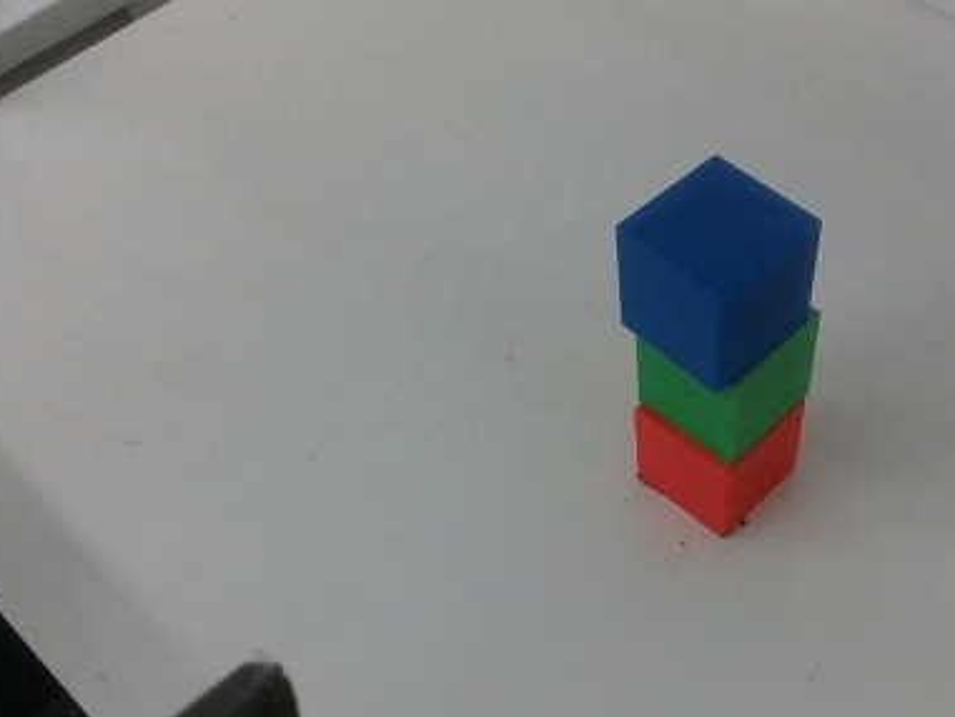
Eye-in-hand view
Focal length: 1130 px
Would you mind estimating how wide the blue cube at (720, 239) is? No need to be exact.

7 centimetres

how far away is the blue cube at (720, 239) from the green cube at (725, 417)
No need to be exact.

7 centimetres

